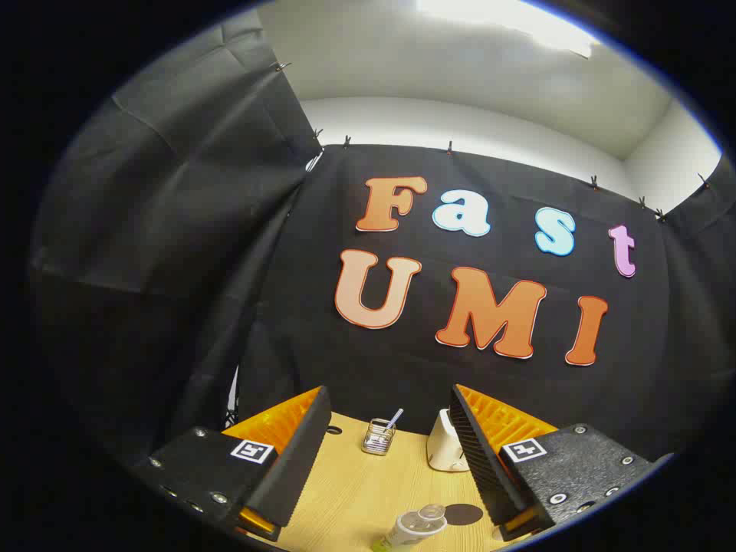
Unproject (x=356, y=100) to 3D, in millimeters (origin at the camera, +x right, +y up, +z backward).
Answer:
(-131, 1467, -1397)

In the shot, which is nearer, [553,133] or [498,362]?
[498,362]

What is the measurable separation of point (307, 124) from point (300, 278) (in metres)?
0.867

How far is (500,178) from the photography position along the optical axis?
2.923ft

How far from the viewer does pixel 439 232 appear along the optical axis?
2.810 feet

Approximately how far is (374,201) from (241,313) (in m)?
0.716

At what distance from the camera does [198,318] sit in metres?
0.688

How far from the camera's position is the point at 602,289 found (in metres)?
0.621

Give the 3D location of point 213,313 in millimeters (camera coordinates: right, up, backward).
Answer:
(-547, -144, -754)

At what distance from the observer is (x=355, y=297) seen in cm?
84.9

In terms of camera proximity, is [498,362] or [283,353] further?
[283,353]

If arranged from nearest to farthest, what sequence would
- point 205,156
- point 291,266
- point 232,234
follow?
point 205,156 → point 232,234 → point 291,266

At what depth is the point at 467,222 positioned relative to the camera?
33.31 inches

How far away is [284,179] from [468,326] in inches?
38.39

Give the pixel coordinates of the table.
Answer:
(355, 491)

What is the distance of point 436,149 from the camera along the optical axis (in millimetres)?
1033

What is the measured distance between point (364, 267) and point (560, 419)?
0.958 metres

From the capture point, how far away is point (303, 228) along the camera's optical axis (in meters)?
1.009
